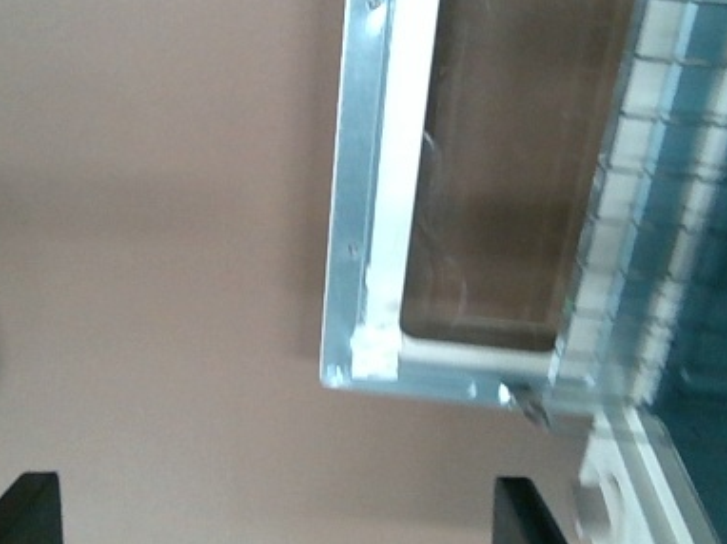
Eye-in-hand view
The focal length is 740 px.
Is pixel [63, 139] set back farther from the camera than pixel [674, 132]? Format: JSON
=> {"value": true}
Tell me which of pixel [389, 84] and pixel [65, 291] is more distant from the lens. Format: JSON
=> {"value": "pixel [65, 291]"}
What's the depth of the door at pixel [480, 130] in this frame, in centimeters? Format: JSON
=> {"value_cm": 37.8}
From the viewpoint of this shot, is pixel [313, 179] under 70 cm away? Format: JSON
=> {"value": true}
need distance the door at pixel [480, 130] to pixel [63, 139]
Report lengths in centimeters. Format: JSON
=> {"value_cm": 22.0}
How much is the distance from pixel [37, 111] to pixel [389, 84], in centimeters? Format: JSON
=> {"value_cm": 18.7}
